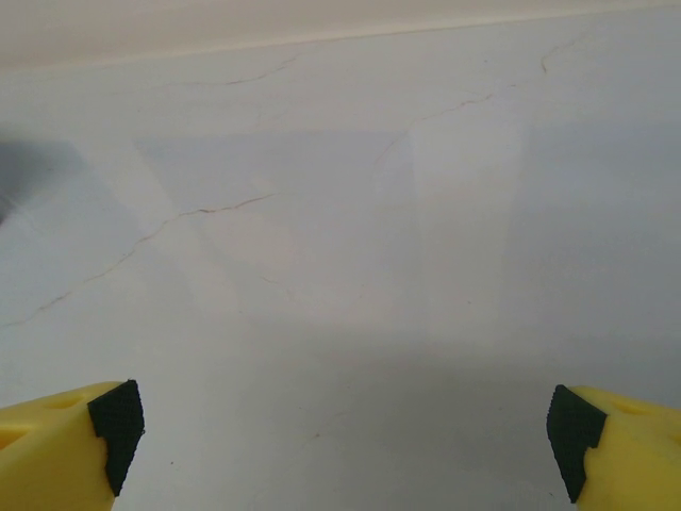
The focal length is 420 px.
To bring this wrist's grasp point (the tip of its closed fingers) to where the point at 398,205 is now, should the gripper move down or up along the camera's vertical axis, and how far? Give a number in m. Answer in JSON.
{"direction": "up", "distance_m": 0.061}

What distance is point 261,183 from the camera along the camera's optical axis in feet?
0.904

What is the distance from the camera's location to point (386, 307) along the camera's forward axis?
195mm

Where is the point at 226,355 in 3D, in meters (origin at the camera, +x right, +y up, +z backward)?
(-0.052, -0.048, -0.196)

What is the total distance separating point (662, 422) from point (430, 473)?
91 millimetres

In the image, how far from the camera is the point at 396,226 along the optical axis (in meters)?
0.227

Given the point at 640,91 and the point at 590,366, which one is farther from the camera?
the point at 640,91

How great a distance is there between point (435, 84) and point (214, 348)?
0.245 meters

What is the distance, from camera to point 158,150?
33.2cm

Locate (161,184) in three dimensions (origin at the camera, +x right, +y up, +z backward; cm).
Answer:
(-12.6, 5.0, -29.8)

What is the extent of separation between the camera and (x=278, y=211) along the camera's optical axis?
0.835 feet

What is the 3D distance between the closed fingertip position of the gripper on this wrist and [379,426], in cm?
7.6

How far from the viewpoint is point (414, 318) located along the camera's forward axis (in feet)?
0.617

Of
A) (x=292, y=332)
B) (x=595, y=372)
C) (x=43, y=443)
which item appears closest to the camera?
(x=43, y=443)

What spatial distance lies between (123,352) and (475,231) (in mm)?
188

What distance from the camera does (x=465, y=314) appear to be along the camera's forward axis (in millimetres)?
184

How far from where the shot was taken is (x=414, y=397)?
16.5 cm

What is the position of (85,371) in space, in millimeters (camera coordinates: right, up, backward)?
(-125, -58, -205)

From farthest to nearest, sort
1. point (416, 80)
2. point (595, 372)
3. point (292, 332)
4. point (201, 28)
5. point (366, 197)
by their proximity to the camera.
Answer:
point (201, 28)
point (416, 80)
point (366, 197)
point (292, 332)
point (595, 372)

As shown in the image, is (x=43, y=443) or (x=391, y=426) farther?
(x=391, y=426)

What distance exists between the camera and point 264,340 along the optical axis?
197 mm

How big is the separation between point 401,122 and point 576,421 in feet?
0.784

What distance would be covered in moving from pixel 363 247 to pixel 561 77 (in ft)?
0.641

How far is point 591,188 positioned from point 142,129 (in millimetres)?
345

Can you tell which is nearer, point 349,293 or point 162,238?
point 349,293

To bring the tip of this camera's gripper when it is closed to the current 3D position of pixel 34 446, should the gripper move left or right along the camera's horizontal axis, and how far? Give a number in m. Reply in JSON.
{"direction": "left", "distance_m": 0.049}

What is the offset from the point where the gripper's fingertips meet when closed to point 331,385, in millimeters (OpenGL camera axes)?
(-4, -21, -82)
